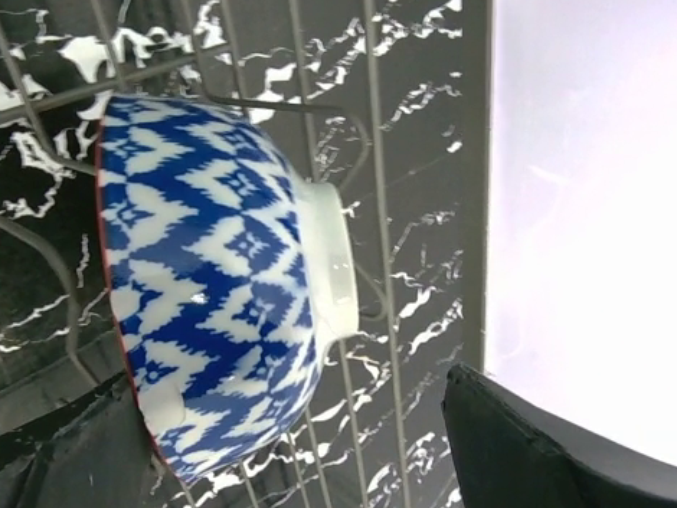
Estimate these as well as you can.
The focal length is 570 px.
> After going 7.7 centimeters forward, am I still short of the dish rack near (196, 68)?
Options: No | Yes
Yes
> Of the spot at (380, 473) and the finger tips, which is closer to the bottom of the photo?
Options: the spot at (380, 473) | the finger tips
the spot at (380, 473)
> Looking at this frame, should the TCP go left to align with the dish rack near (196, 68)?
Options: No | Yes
Yes
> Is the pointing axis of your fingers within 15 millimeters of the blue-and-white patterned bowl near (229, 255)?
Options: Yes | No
No
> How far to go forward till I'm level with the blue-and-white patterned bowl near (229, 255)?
9 millimeters
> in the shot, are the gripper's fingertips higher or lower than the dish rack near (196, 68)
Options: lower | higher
lower
